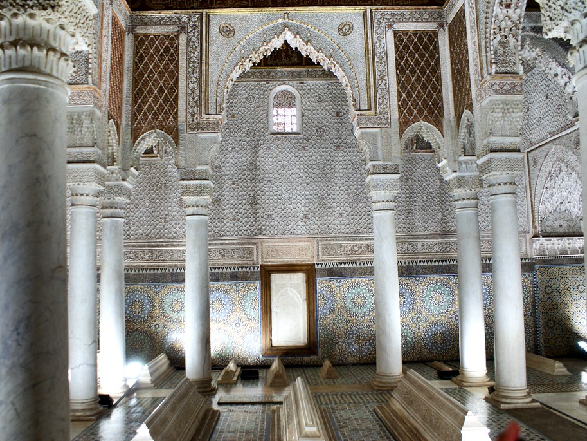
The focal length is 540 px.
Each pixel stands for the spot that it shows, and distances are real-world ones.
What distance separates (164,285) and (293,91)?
4368mm

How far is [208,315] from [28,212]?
481 cm

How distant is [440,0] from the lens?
766 centimetres

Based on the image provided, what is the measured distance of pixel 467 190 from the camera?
7.78 metres

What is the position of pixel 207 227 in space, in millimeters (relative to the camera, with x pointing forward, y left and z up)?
(7754, 1244, -102)

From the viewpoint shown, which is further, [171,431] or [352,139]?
[352,139]

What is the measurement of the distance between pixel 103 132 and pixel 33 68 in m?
3.42

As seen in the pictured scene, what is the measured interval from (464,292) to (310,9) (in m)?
4.53

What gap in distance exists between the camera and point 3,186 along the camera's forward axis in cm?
300

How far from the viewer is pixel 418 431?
16.9 feet

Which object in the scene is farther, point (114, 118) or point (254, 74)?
point (254, 74)

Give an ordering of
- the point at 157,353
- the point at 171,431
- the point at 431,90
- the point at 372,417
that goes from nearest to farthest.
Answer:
1. the point at 171,431
2. the point at 372,417
3. the point at 431,90
4. the point at 157,353

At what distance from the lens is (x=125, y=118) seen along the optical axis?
24.4 ft

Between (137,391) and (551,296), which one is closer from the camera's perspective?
(137,391)

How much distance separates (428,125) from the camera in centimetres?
757

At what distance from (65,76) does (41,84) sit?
22 centimetres

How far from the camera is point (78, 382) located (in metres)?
6.14

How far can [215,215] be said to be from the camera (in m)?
10.0

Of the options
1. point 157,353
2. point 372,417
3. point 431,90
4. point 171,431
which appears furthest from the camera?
point 157,353

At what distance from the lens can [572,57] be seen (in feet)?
11.0

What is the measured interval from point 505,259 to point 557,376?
114 inches

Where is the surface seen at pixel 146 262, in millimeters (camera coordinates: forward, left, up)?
(9875, 2698, -769)

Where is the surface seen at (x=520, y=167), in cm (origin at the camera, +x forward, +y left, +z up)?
(651, -274, 64)
